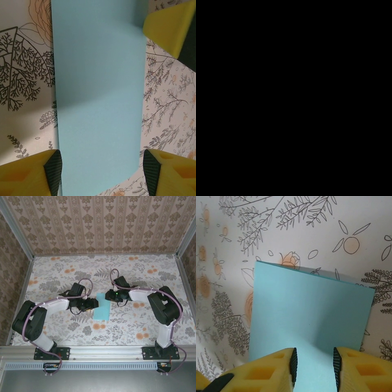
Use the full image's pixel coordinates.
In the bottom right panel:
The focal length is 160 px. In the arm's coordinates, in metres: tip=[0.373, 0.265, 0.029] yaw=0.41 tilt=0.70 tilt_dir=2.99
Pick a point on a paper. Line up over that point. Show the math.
Paper: at (308, 306)
Going straight down, the gripper lands at: (326, 347)
Offset right in the image: about -0.013 m
Offset up in the image: about 0.026 m
Image right, in the arm's axes = (cos(yaw), sin(yaw)) = (cos(0.41), sin(0.41)) = (0.917, 0.399)
Image up, in the arm's axes = (-sin(yaw), cos(yaw)) = (-0.399, 0.917)
Move = offset right * image right + offset up * image up = -0.013 * (0.917, 0.399) + 0.026 * (-0.399, 0.917) = (-0.022, 0.019) m
Target = tip + move = (0.373, 0.265) + (-0.022, 0.019) = (0.351, 0.284) m
Length of the move = sqrt((-0.022)^2 + 0.019^2) = 0.029 m
Lined up already (within 0.02 m)? 0.029 >= 0.02, so no
